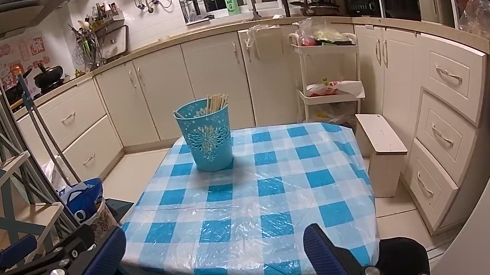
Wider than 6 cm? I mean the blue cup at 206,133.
yes

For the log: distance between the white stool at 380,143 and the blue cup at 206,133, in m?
0.799 m

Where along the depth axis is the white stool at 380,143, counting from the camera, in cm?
76.8 cm

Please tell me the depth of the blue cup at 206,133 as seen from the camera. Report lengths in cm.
52.1 cm

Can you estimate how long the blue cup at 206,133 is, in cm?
19.4 cm

